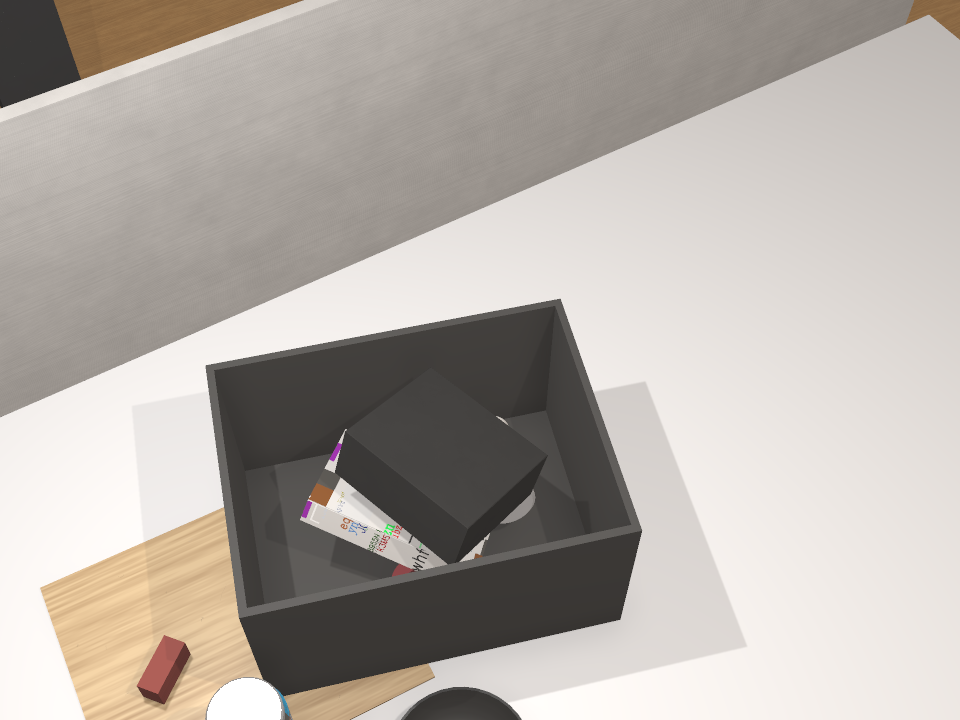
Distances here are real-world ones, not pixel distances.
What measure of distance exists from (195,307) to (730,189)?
78.3 cm

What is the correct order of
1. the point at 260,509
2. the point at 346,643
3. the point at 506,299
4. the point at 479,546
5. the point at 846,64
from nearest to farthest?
the point at 346,643, the point at 479,546, the point at 260,509, the point at 506,299, the point at 846,64

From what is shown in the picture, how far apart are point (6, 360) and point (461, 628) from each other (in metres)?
0.69

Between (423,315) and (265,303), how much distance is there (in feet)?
0.71

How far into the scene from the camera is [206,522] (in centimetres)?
145.2

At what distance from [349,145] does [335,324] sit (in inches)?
9.36

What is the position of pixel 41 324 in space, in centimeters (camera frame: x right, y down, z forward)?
(-55.1, -4.5, 152.4)

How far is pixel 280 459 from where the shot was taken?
1488 mm

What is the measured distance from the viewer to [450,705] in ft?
4.30

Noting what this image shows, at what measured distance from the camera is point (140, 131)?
1383 millimetres

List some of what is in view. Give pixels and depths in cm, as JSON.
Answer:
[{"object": "block", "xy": [163, 669], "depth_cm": 131.2}]

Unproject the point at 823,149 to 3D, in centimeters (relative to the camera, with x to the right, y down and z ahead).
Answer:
(51.5, -31.6, 181.9)

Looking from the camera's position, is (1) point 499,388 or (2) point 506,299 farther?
(2) point 506,299

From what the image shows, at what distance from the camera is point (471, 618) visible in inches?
50.36

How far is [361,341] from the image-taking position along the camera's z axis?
4.381 ft

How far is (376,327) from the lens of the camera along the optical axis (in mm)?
1624

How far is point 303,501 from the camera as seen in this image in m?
1.47

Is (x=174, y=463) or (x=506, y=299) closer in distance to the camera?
(x=174, y=463)
